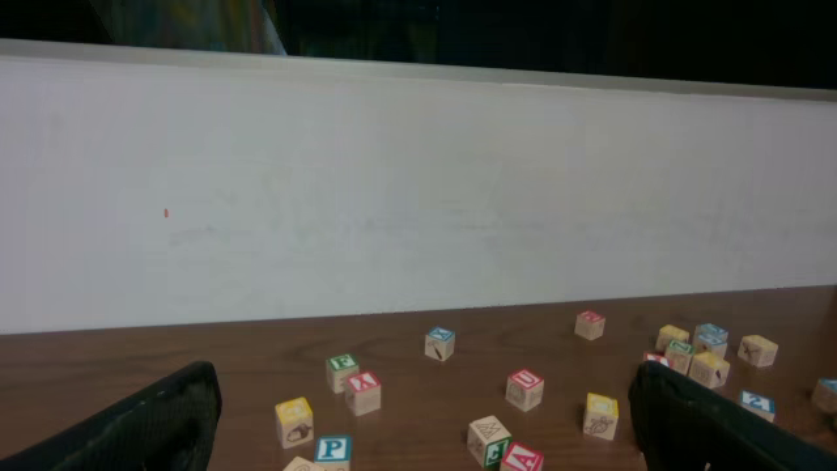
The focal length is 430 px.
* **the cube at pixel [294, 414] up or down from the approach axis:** down
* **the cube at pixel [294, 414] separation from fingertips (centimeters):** 36.6
